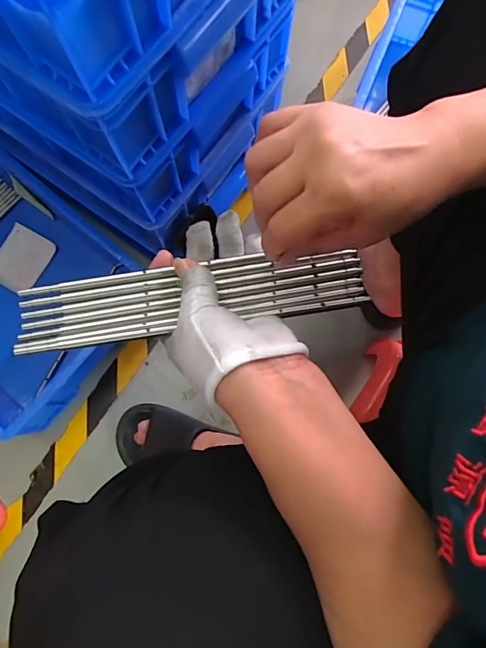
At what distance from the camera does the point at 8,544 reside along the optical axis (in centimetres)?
62.6

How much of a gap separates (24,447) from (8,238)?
0.349 meters

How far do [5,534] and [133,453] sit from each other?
0.823 ft

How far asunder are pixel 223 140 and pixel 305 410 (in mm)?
412

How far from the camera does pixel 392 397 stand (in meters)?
0.425

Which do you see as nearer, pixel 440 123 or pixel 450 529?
pixel 450 529

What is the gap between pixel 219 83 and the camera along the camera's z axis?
0.451 meters

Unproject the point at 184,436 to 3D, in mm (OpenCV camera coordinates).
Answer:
(-78, 151, 557)

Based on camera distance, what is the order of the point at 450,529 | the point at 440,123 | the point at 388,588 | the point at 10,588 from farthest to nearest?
1. the point at 10,588
2. the point at 440,123
3. the point at 388,588
4. the point at 450,529

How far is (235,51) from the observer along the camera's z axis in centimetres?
43.4

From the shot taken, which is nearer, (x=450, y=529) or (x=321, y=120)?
(x=450, y=529)

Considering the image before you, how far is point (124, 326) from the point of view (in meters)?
0.297

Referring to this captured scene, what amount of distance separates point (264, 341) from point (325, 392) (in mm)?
49

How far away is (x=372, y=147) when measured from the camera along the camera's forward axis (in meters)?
0.232

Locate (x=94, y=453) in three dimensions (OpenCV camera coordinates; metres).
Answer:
(-0.233, 0.203, 0.646)

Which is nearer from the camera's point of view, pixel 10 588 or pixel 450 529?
pixel 450 529

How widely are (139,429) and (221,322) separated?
406 mm

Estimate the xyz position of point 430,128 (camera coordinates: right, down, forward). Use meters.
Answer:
(0.111, -0.116, 0.244)

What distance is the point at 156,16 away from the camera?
1.006ft

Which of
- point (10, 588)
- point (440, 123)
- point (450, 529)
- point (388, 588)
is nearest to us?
point (450, 529)

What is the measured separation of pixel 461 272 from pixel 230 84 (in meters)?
0.321

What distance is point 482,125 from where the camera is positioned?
9.48 inches

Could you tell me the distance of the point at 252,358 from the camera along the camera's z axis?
0.792 feet
